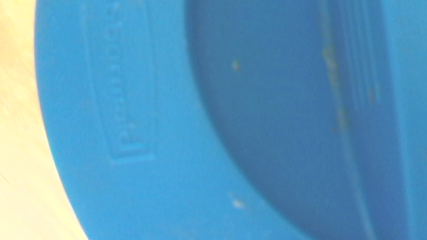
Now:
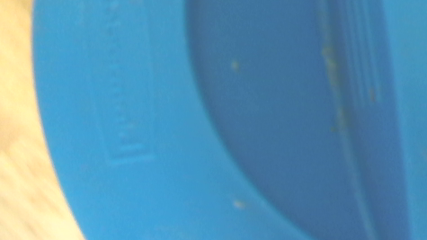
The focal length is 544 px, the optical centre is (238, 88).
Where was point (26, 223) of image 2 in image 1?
[51, 184]
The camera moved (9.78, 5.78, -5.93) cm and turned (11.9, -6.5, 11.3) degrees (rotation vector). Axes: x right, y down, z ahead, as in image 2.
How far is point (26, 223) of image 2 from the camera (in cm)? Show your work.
Match in image 1: (51, 184)
Lens distortion: small
Corrected for the turn = (51, 184) rotated by (-11.9, 6.5, -11.3) degrees = (142, 332)
Disparity in x = 142 - 26 = 116 px
Pixels from centre = 142 - 238 = -96 px
Depth = (focal length * move right - pixels from centre * move ahead) / disparity = (544 * 9.78 - (-96) * (-5.93)) / 116 = (5320.32 - 569.28) / 116 = 4751.04 / 116 = 41.0 cm
